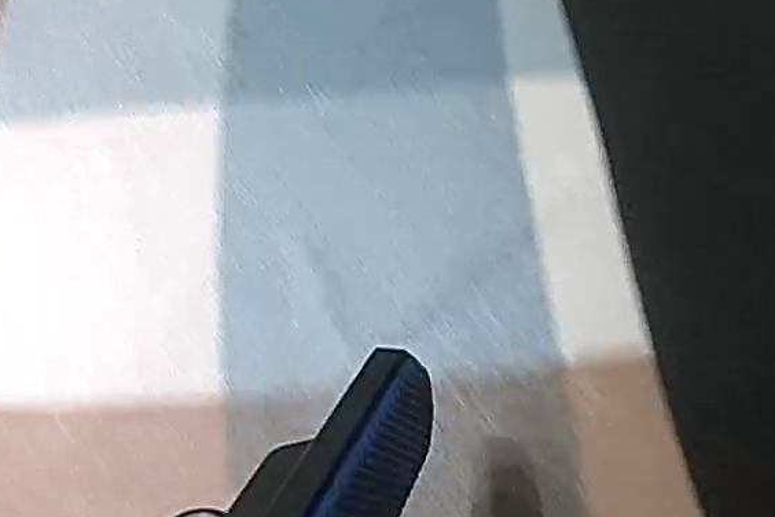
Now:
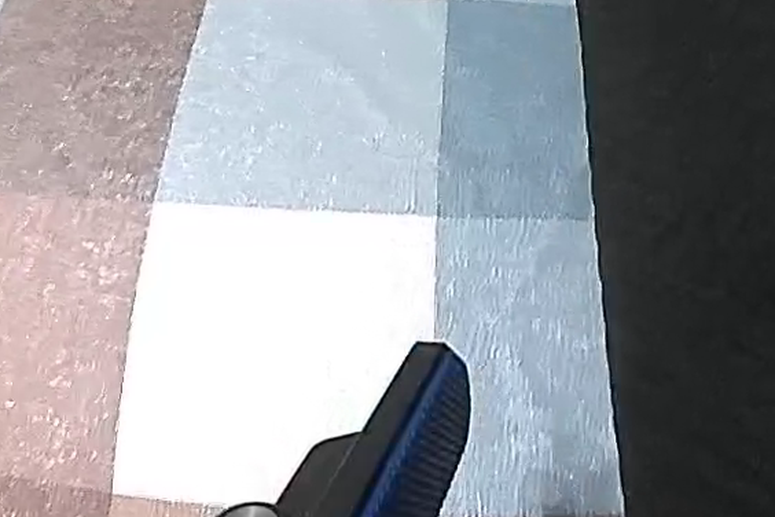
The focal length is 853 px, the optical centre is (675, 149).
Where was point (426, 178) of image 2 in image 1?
[212, 73]
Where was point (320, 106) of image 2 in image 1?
[123, 18]
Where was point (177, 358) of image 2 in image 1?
out of view
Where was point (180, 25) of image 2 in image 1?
out of view
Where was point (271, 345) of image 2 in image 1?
[75, 246]
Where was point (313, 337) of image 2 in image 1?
[113, 233]
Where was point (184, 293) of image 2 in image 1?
[2, 208]
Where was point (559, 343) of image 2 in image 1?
[343, 214]
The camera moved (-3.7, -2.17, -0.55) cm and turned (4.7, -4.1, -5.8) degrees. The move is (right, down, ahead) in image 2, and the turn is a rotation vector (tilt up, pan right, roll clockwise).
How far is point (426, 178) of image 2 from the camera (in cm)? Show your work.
Match in image 1: (212, 73)
Lens distortion: too large to triangulate
Depth ≈ 20.5 cm
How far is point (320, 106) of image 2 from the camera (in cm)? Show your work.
Match in image 1: (123, 18)
Lens distortion: too large to triangulate
Depth ≈ 20.9 cm
